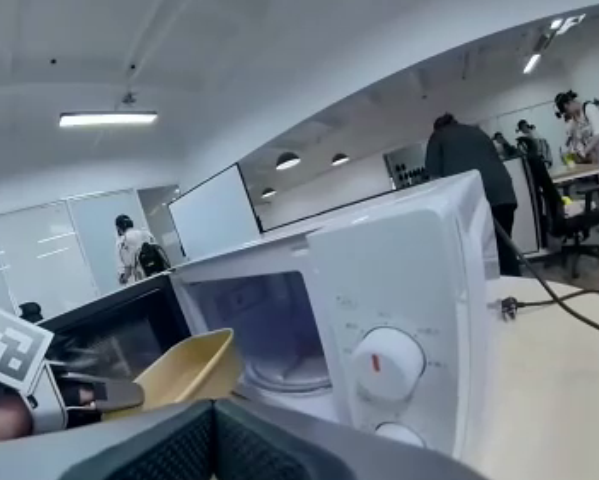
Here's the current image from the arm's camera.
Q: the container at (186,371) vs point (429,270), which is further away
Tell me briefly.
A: I think the container at (186,371).
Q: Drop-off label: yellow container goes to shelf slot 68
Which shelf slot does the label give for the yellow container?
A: Slot 68
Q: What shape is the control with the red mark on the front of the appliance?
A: It is a round knob.
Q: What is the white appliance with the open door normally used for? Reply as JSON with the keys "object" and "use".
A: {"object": "microwave oven", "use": "heating or cooking food"}
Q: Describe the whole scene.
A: A white microwave stands on a table with its door open, and a yellow container is held in front of it by a gripper. Behind it is a bright room with white walls and ceiling lights, where several people are standing. The picture is tilted, and a cable with a plug lies on the table to the right.
